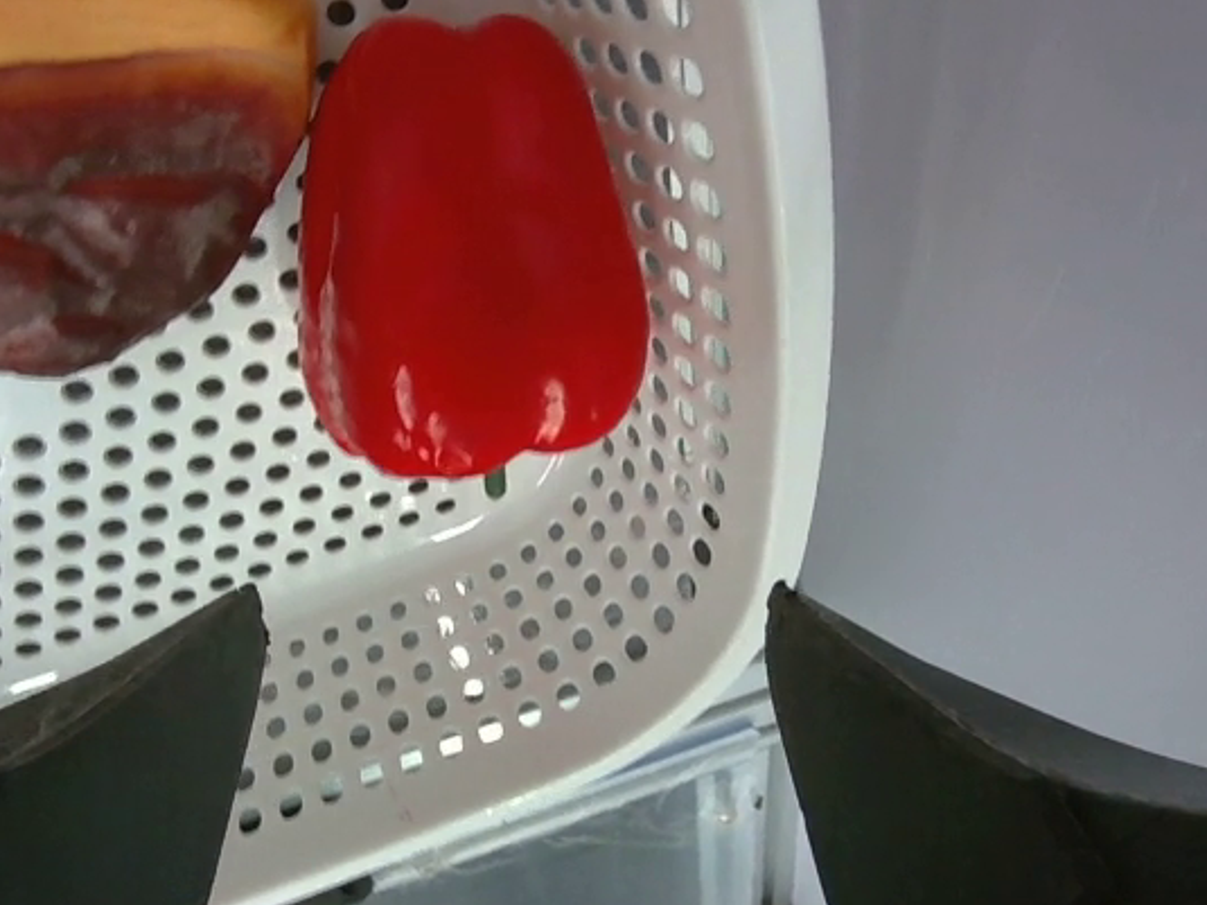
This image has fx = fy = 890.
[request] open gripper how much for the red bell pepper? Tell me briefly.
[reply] About 6.4 cm across.
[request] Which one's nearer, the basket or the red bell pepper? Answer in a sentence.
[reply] It looks like the red bell pepper is nearer.
